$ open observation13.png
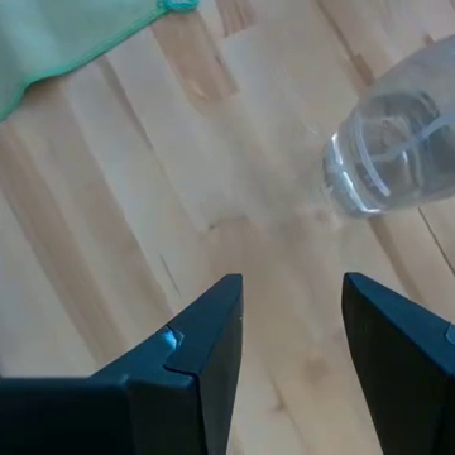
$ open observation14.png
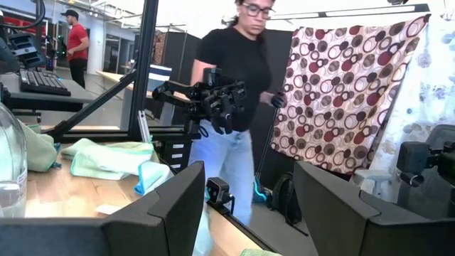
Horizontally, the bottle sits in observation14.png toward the left.
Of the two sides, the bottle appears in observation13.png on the right.
